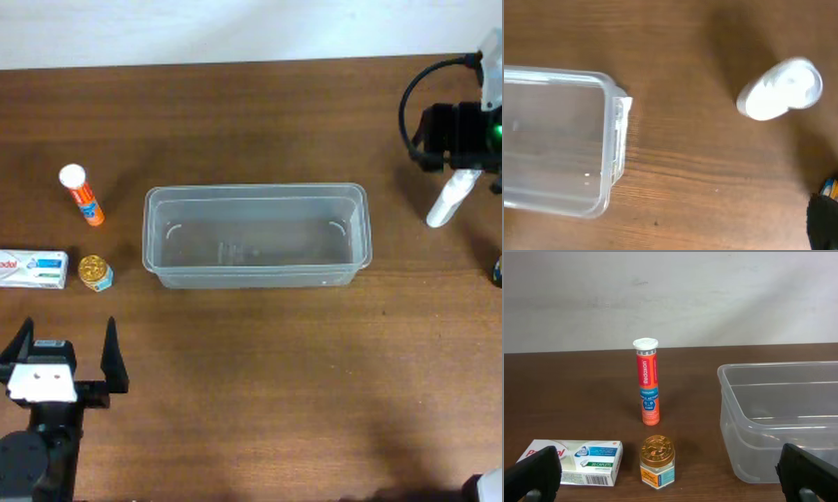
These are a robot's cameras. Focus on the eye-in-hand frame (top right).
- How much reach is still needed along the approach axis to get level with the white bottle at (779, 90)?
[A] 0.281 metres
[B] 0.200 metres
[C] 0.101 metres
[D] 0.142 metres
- [D] 0.142 metres
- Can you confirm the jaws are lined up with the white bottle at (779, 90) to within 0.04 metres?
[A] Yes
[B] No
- [B] No
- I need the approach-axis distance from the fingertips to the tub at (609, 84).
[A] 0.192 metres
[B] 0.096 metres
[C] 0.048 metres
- [A] 0.192 metres
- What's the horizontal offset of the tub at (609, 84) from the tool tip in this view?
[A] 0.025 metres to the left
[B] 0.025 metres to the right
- [A] 0.025 metres to the left
